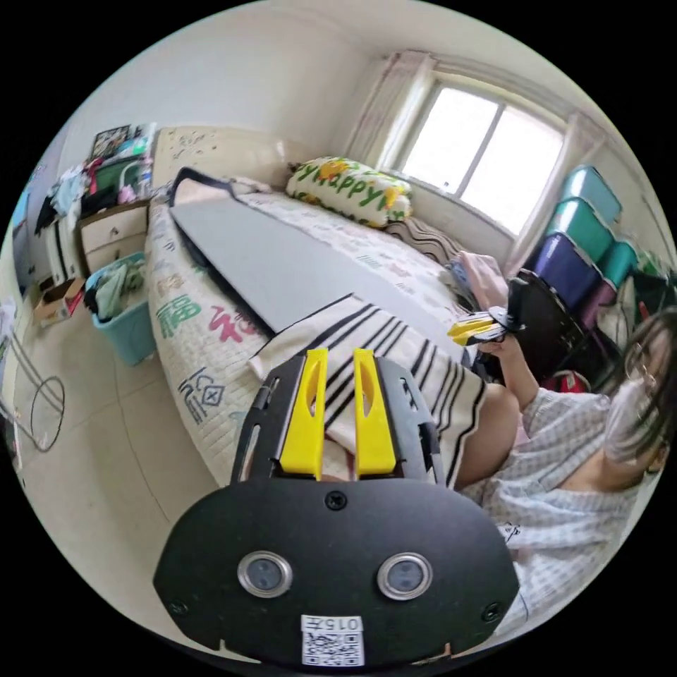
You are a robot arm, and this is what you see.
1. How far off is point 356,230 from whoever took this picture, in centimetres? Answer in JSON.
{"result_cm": 112.7}
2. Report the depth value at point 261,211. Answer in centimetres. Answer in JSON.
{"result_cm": 90.4}
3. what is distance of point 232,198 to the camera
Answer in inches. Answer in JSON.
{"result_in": 39.9}
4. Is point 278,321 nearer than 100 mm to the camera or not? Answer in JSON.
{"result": false}
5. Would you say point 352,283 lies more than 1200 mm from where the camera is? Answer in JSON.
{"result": false}
